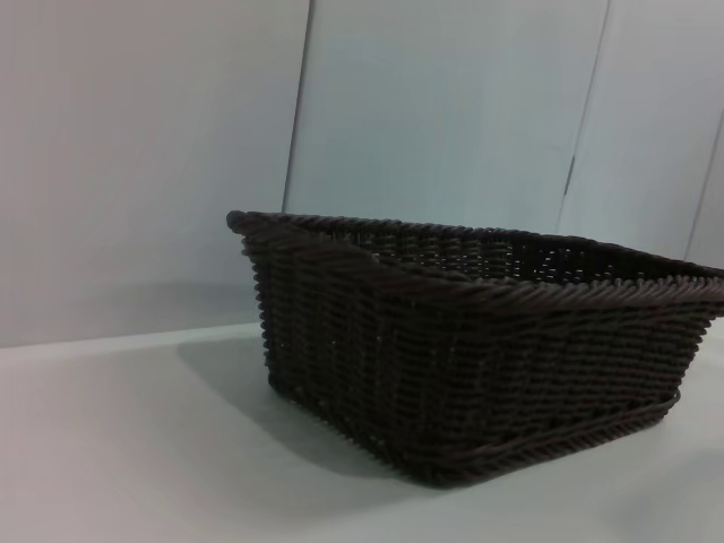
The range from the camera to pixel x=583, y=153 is 79 centimetres.
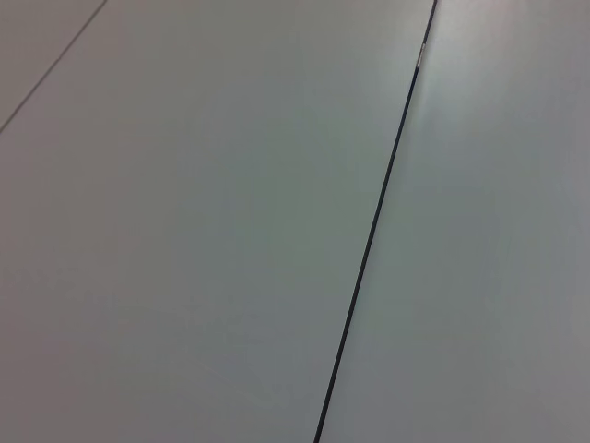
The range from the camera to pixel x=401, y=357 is 48 centimetres.
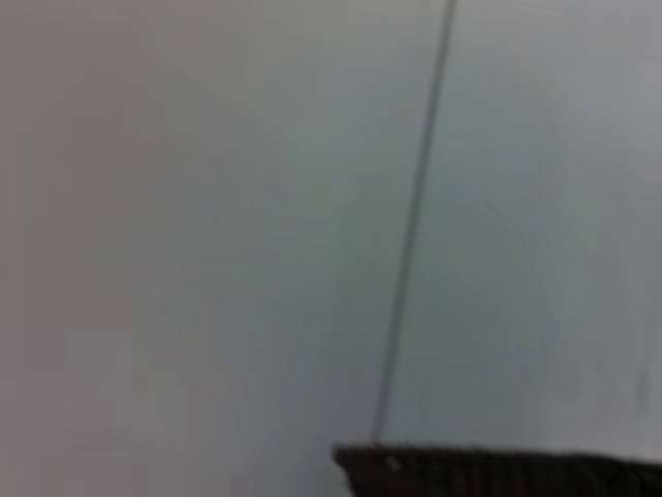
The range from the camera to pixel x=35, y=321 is 36 centimetres.
